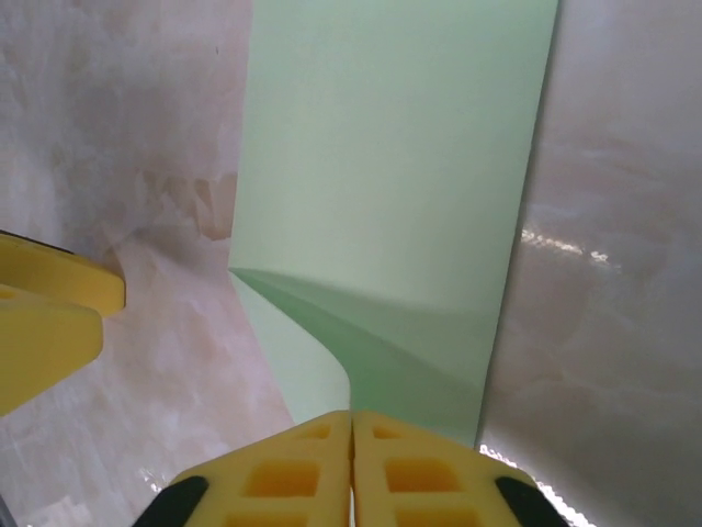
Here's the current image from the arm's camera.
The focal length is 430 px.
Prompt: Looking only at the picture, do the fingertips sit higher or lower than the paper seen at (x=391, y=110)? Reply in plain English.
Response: The fingertips are lower in the picture.

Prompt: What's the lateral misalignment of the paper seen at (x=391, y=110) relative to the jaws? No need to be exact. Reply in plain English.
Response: Lining my fingers up with the paper seen at (x=391, y=110) takes a sideways move of 10 mm to the right.

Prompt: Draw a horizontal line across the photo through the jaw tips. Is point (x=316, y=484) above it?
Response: No.

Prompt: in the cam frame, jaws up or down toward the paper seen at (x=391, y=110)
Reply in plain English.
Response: In my own camera frame, to point at the paper seen at (x=391, y=110) I have to go up.

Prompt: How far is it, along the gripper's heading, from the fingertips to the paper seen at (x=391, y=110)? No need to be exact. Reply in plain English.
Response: Counting only the direction the gripper points, the paper seen at (x=391, y=110) is ahead of the jaw tips by 52 mm.

